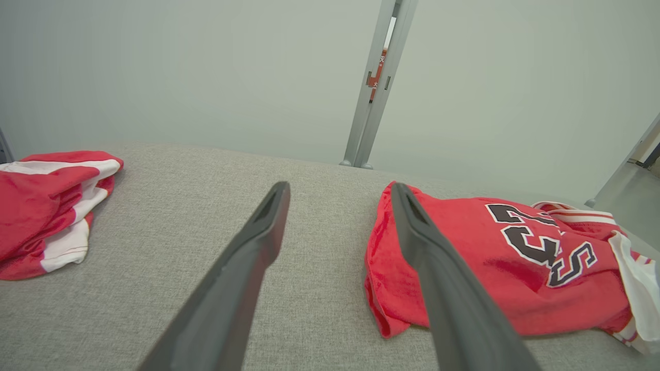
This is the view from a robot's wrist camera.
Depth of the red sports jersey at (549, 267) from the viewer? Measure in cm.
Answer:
22.9
